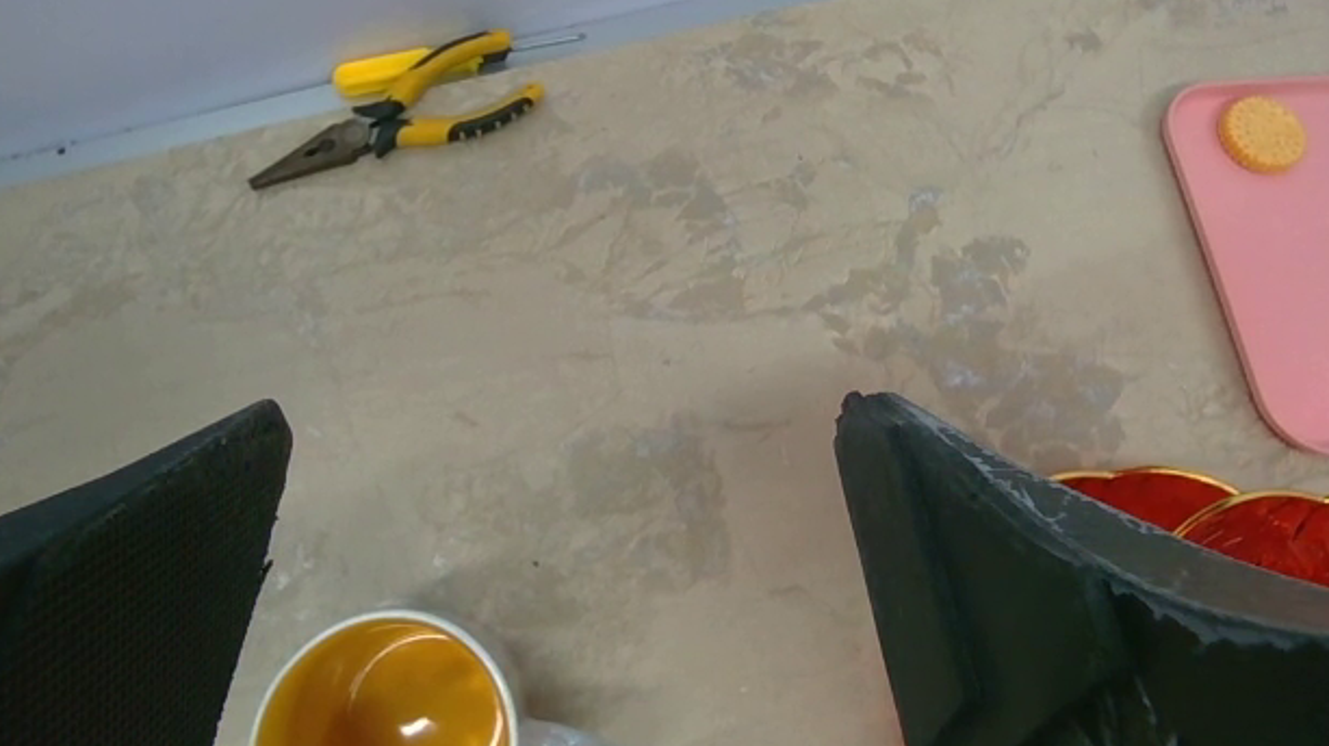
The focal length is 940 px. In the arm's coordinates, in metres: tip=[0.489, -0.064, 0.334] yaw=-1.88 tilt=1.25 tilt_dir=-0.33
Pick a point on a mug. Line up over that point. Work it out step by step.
Mug: pixel (393, 695)
Where the gripper would land: (565, 585)
Offset right in the image ~ -0.073 m
Offset up in the image ~ -0.047 m
Image right, in the arm's axes = (cos(yaw), sin(yaw)) = (cos(-1.88), sin(-1.88)) = (-0.304, -0.953)
Image up, in the arm's axes = (-sin(yaw), cos(yaw)) = (0.953, -0.304)
Move = offset right * image right + offset up * image up = -0.073 * (-0.304, -0.953) + (-0.047) * (0.953, -0.304) = (-0.023, 0.084) m
Target = tip + move = (0.489, -0.064) + (-0.023, 0.084) = (0.466, 0.020) m
Length of the move = sqrt((-0.023)**2 + 0.084**2) = 0.087 m
Lined up before moving (within 0.02 m)? 0.087 >= 0.02, so no
